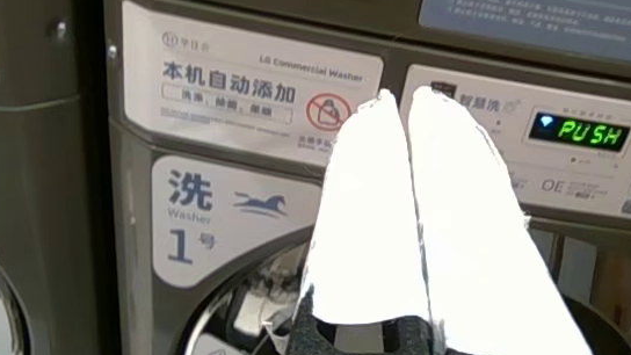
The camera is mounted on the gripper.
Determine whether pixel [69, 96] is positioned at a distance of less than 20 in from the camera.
nope
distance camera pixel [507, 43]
Somewhere near 492 mm.
